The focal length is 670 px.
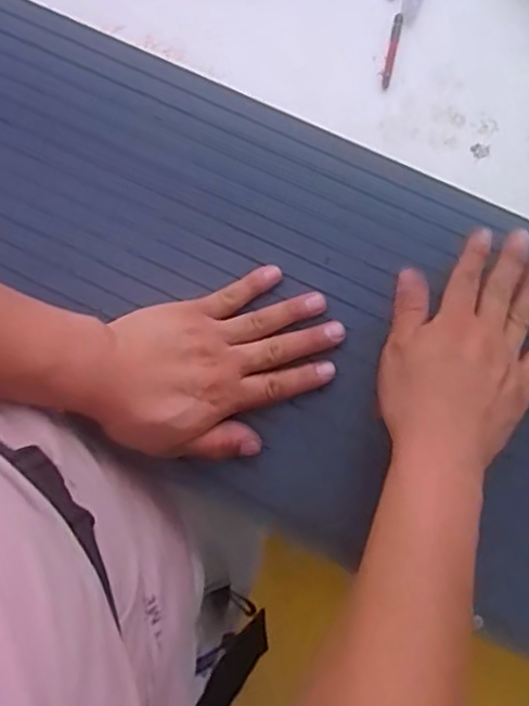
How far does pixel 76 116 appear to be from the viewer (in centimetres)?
53.7

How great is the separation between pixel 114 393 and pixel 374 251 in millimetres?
214

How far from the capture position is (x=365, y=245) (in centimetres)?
51.3

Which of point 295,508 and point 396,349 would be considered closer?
point 396,349

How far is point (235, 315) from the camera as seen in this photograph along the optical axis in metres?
0.504

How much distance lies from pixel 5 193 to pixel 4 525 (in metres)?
0.291

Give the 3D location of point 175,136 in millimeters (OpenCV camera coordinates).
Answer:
(-73, -176, 531)

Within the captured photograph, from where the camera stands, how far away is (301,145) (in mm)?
527

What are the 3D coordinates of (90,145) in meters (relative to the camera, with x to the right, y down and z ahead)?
(-0.140, -0.168, 0.536)

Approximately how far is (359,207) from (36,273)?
0.255 m

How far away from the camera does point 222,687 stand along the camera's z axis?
48.2 cm

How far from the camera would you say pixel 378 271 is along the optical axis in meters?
0.507

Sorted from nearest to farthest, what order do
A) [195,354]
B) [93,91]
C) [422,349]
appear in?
1. [422,349]
2. [195,354]
3. [93,91]

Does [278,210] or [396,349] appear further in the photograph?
[278,210]

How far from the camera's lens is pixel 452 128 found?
0.522 meters

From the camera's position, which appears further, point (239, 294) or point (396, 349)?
point (239, 294)

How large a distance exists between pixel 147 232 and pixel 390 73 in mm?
240

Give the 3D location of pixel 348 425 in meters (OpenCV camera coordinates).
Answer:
(0.061, 0.049, 0.492)

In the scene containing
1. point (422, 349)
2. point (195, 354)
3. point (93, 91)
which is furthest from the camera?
point (93, 91)

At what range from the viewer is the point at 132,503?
1.632 ft

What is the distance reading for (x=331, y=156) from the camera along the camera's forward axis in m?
0.526

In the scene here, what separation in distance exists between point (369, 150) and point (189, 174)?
0.482 feet

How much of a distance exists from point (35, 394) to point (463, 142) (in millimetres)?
368
